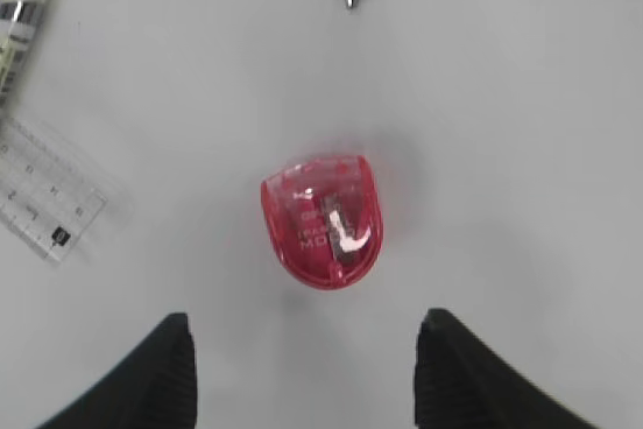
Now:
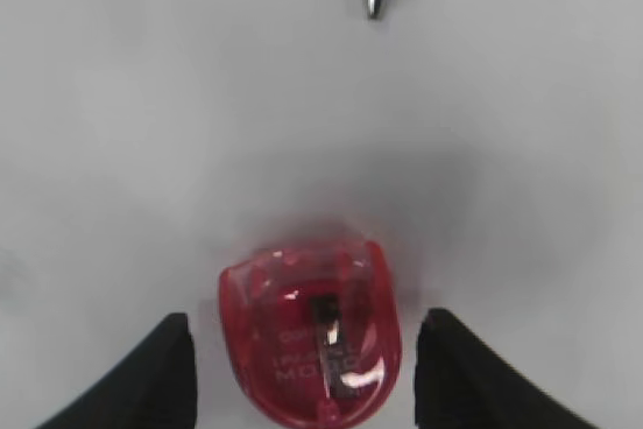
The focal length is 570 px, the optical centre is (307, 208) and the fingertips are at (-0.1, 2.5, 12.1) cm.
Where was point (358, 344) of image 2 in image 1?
[353, 220]
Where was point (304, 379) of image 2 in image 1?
[319, 246]
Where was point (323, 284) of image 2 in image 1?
[329, 183]
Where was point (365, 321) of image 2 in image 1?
[357, 206]
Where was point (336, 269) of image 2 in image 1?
[337, 175]
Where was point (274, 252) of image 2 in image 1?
[295, 165]
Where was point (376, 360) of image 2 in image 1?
[366, 230]
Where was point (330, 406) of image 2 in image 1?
[337, 266]
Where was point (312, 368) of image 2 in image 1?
[324, 238]
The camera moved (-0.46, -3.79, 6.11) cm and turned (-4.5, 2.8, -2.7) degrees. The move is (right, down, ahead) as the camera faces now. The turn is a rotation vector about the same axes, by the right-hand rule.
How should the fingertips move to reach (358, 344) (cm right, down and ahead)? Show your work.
Same point in image 1: (353, 220)
Lens distortion: small
Corrected for the turn = (353, 220) rotated by (4.5, -2.8, 2.7) degrees = (326, 177)
Disparity in y = 177 - 344 = -167 px
Pixels from centre = 177 - 208 = -31 px
Depth = (focal length * move down - pixels from centre * move ahead) / disparity = (570 * (-3.79) - (-31) * 6.11) / (-167) = (-2160.3 - (-189.41)) / (-167) = -1970.89 / (-167) = 11.8 cm
Right of the camera = (x - centre x) * depth / focal length = (358 - 307) * 11.8 / 570 = 1.1 cm
Down from the camera = (y - centre y) * depth / focal length = (344 - 208) * 11.8 / 570 = 2.8 cm
From the fingertips = (right, down, depth) - fingertips = (1.1, 2.8, 11.8) - (-0.1, 2.5, 12.1) = (1.2, 0.3, -0.3) cm
Would closing now pinch that exact spot? yes
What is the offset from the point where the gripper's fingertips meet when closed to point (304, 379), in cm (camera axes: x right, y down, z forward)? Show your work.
Same point in image 1: (319, 246)
Lens distortion: small
Corrected for the turn = (319, 246) rotated by (4.5, -2.8, 2.7) degrees = (290, 201)
Disparity in y = 201 - 379 = -178 px
Pixels from centre = 201 - 208 = -7 px
Depth = (focal length * move down - pixels from centre * move ahead) / disparity = (570 * (-3.79) - (-7) * 6.11) / (-178) = (-2160.3 - (-42.77)) / (-178) = -2117.53 / (-178) = 11.9 cm
Right of the camera = (x - centre x) * depth / focal length = (304 - 307) * 11.9 / 570 = -0.1 cm
Down from the camera = (y - centre y) * depth / focal length = (379 - 208) * 11.9 / 570 = 3.6 cm
From the fingertips = (right, down, depth) - fingertips = (-0.1, 3.6, 11.9) - (-0.1, 2.5, 12.1) = (0.0, 1.1, -0.2) cm
Would closing now pinch that exact spot? yes
